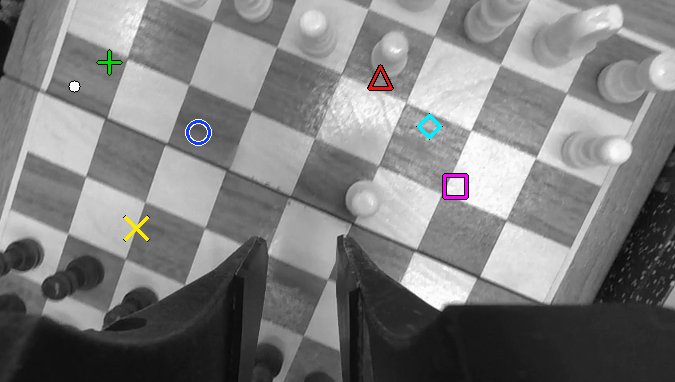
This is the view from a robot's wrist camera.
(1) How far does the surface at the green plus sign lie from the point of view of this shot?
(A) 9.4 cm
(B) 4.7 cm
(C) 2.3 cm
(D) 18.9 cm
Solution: (D)
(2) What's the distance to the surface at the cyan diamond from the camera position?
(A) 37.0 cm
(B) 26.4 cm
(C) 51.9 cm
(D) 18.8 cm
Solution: (D)
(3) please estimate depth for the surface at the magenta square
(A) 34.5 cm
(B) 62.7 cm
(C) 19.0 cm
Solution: (C)
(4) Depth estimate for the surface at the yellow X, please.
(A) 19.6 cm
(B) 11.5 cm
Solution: (A)
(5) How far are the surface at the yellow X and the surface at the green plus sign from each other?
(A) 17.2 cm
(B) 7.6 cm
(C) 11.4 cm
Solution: (B)
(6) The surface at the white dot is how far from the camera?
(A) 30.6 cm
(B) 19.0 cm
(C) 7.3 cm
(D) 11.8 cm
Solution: (B)
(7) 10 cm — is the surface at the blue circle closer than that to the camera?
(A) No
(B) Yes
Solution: (A)
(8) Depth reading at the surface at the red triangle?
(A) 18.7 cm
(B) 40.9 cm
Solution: (A)
